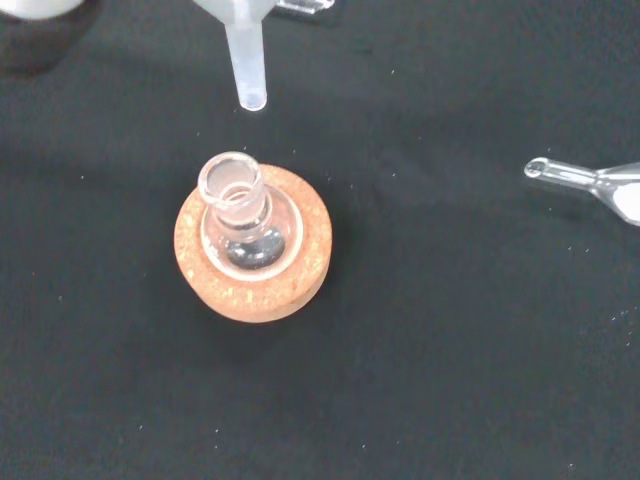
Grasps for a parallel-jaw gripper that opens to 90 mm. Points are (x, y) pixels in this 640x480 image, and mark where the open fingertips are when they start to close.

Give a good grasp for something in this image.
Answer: [[169, 250], [309, 172]]

